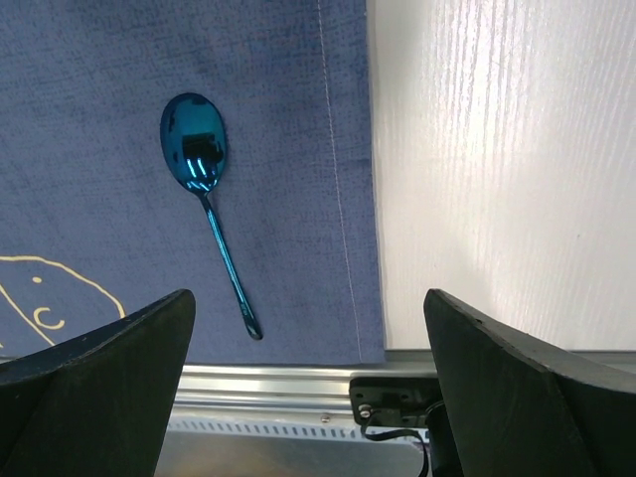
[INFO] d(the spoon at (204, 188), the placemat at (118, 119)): 2.4 inches
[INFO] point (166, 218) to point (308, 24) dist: 6.1 inches
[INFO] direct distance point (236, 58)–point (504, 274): 8.4 inches
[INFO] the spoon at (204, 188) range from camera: 9.2 inches
